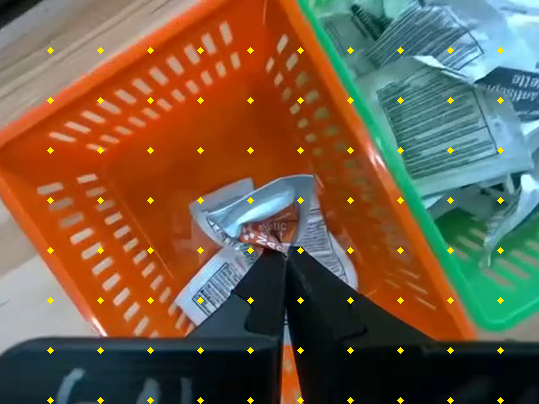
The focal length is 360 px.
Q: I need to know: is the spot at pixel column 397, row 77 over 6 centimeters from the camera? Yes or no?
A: yes
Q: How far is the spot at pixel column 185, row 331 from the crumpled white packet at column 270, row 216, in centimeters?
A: Close to 8.6 centimeters.
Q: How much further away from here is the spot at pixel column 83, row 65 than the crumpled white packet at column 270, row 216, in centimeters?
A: That's about 5.7 centimeters.
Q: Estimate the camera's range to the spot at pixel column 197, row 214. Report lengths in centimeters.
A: I'd say 16.7 centimeters.
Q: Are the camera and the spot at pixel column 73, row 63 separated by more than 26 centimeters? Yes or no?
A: no
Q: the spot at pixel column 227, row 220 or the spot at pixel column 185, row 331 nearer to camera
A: The spot at pixel column 227, row 220 is closest.
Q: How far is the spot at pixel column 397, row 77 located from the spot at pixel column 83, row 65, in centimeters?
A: Close to 13.8 centimeters.
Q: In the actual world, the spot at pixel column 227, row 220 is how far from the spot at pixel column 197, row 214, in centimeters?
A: ~6.3 centimeters
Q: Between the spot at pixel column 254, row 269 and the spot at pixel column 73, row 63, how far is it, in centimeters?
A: About 14.1 centimeters, straight-line.
